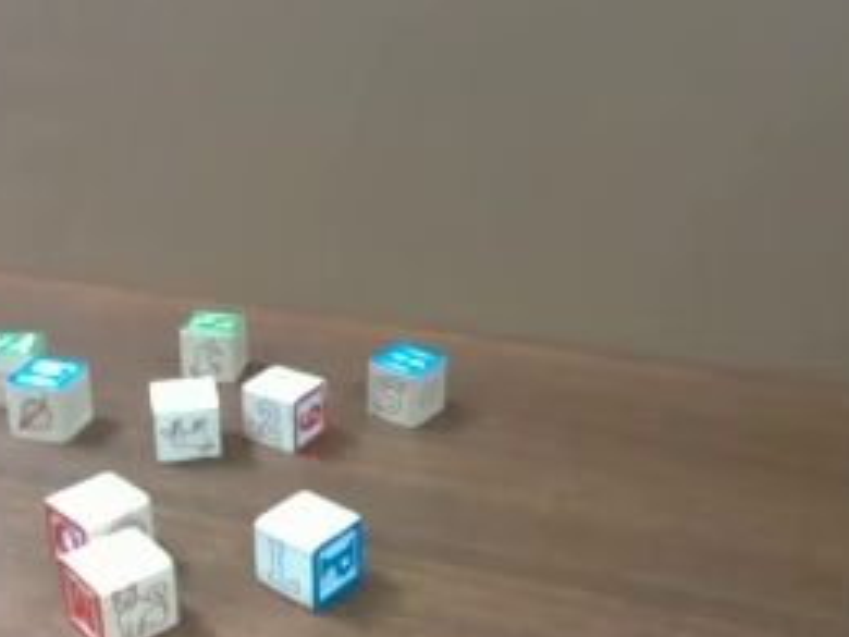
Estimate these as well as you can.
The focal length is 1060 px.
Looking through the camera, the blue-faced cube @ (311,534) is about 0.397 metres away.
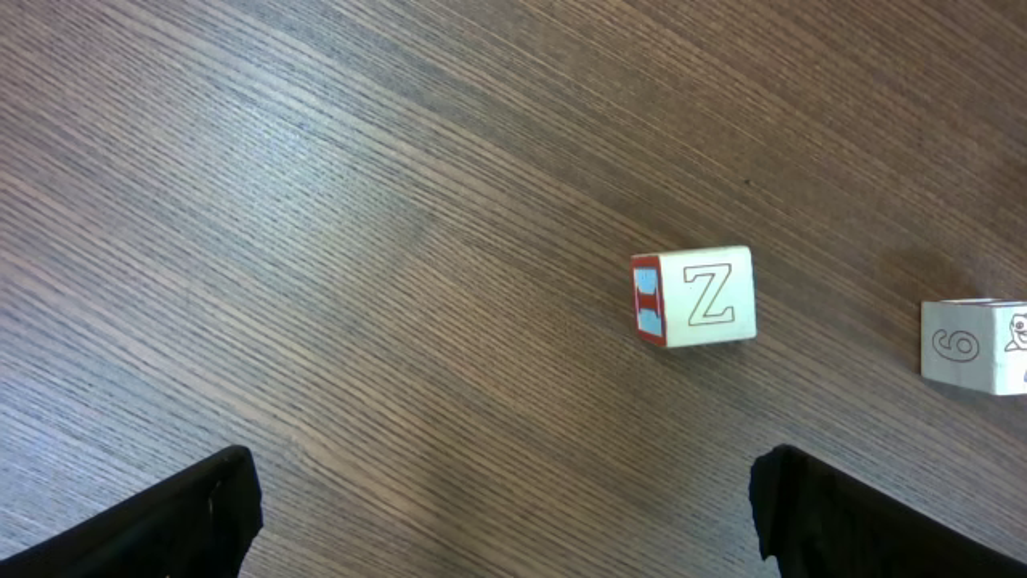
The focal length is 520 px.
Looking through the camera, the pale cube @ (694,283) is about 0.163 metres away.
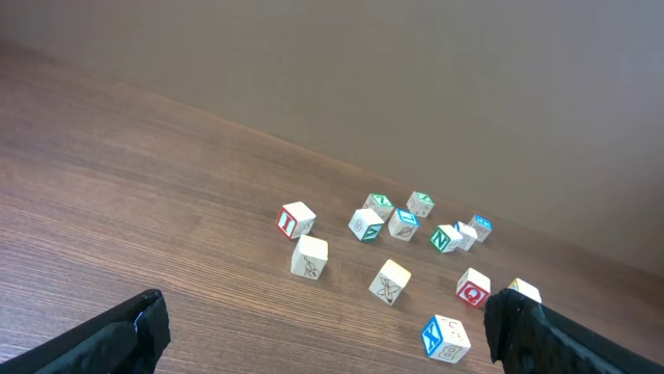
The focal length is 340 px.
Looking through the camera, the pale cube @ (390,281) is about 0.357 metres away.
